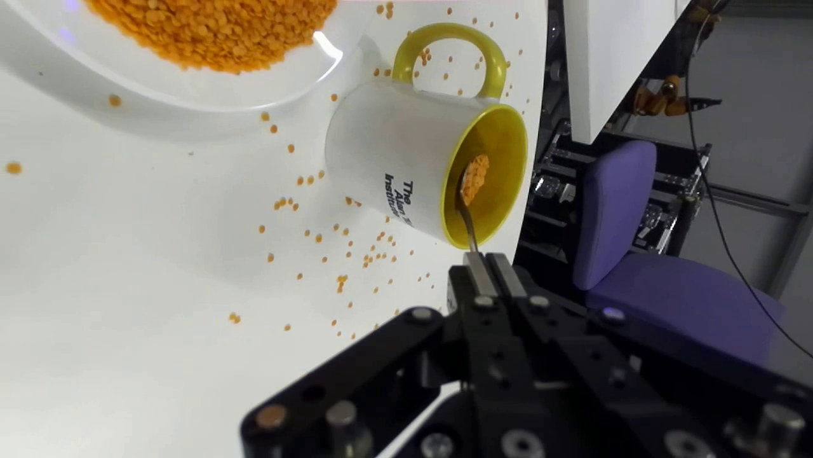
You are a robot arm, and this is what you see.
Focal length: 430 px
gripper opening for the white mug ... 111 millimeters
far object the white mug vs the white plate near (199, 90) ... the white mug
